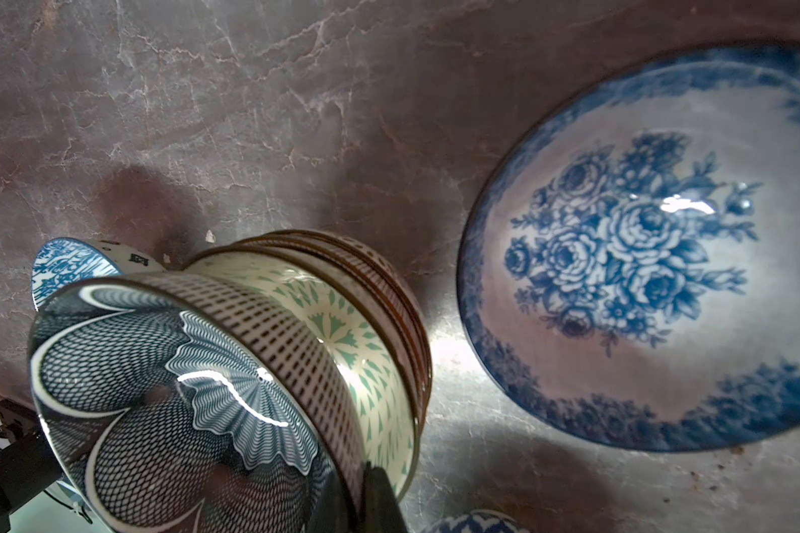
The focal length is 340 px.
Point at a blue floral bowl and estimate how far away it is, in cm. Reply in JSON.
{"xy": [648, 280], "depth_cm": 14.4}
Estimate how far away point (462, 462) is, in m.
0.219
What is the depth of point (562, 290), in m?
0.156
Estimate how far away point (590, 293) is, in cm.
15.3
